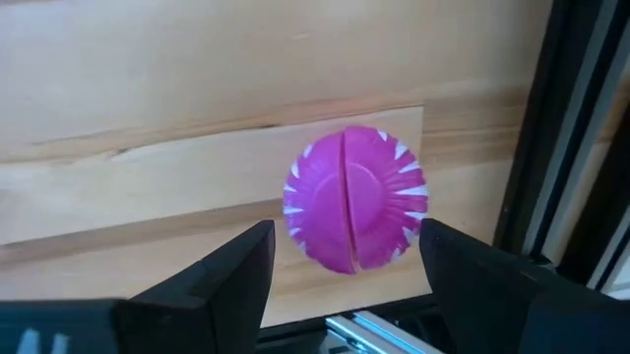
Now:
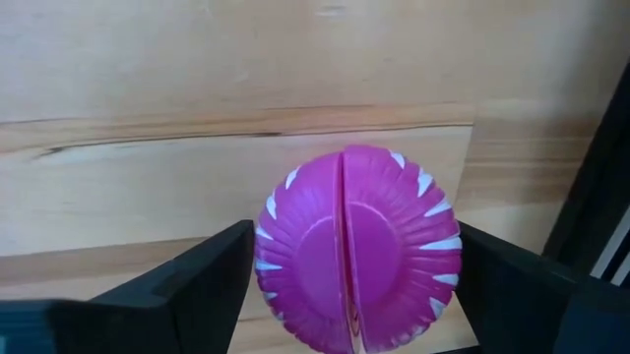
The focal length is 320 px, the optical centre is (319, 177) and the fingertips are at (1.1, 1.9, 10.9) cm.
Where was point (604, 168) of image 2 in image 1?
[535, 129]
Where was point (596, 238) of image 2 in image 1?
[535, 185]
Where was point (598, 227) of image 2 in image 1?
[535, 176]
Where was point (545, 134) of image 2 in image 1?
[486, 105]
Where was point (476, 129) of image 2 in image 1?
[427, 107]
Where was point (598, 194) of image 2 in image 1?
[533, 150]
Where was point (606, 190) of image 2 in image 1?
[538, 146]
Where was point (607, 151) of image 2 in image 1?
[536, 116]
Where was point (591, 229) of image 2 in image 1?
[531, 178]
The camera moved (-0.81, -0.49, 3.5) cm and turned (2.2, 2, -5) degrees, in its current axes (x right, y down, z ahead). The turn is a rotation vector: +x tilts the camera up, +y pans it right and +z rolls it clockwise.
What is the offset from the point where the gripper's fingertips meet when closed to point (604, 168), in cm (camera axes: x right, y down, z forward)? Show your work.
In image 1: (535, 129)
Lens distortion: small
Corrected for the turn = (535, 129) rotated by (-2.2, -2, 5) degrees = (521, 160)
Disparity in x = 521 - 604 = -83 px
Pixels from centre = 521 - 319 = 202 px
Depth = (focal length × move right - pixels from centre × move ahead) / disparity = (320 × (-0.81) - 202 × 3.5) / (-83) = (-259.2 - 707) / (-83) = -966.2 / (-83) = 11.6 cm
Right of the camera ≈ 10.5 cm
Down from the camera ≈ -0.3 cm
From the fingertips = (right, down, depth) - fingertips = (10.5, -0.3, 11.6) - (1.1, 1.9, 10.9) = (9.4, -2.2, 0.7) cm
Would the fingertips close on that exact spot? no
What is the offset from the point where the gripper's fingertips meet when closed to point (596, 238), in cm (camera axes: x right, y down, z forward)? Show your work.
In image 1: (535, 185)
Lens distortion: small
Corrected for the turn = (535, 185) rotated by (-2.2, -2, 5) degrees = (518, 215)
Disparity in x = 518 - 596 = -78 px
Pixels from centre = 518 - 319 = 199 px
Depth = (focal length × move right - pixels from centre × move ahead) / disparity = (320 × (-0.81) - 199 × 3.5) / (-78) = (-259.2 - 696.5) / (-78) = -955.7 / (-78) = 12.3 cm
Right of the camera ≈ 10.8 cm
Down from the camera ≈ 2.4 cm
From the fingertips = (right, down, depth) - fingertips = (10.8, 2.4, 12.3) - (1.1, 1.9, 10.9) = (9.7, 0.5, 1.4) cm
Would the fingertips close on that exact spot? no
